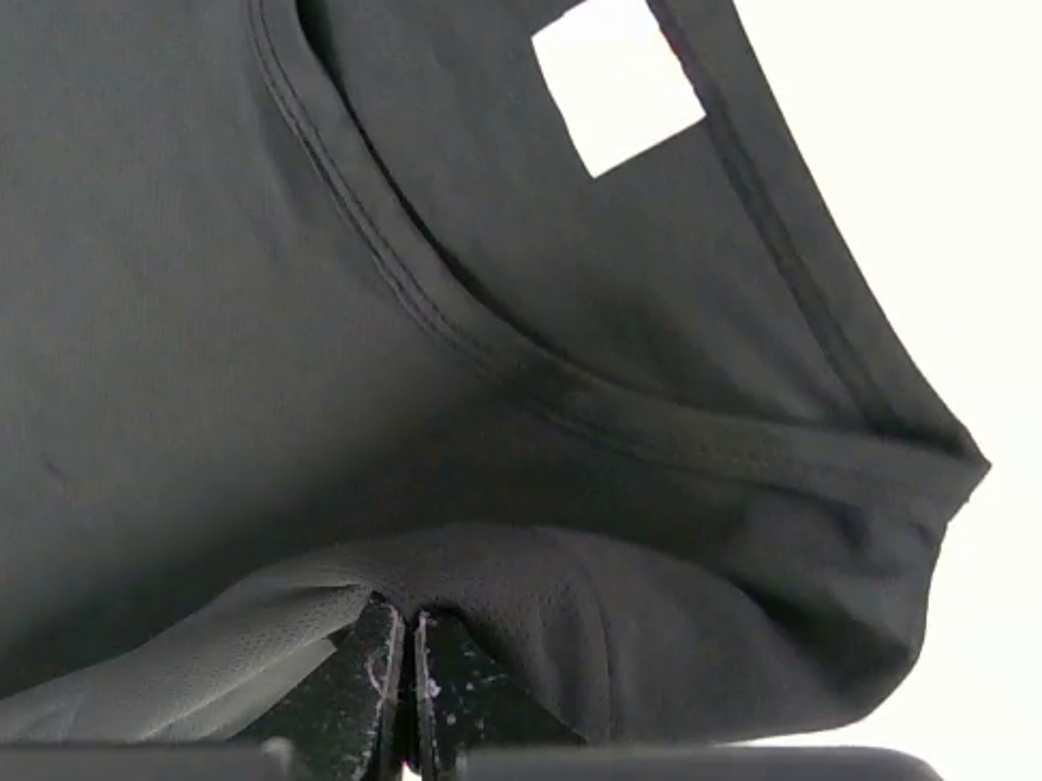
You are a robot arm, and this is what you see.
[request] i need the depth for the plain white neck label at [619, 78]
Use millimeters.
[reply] It's about 165 millimeters away.
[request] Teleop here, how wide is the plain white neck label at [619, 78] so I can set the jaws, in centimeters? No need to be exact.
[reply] Approximately 2 centimeters.
